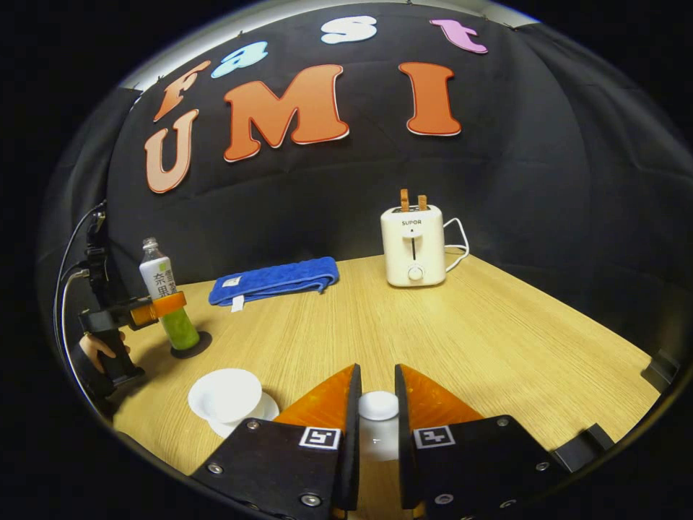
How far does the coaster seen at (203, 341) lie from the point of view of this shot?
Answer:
I'd say 37.2 cm.
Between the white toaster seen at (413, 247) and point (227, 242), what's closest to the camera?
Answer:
The white toaster seen at (413, 247) sits closer.
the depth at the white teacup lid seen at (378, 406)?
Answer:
That's 9.9 cm.
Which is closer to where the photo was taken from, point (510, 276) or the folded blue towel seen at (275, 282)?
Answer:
Point (510, 276) is the nearer one.
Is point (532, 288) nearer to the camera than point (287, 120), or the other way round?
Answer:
The nearer one is point (532, 288).
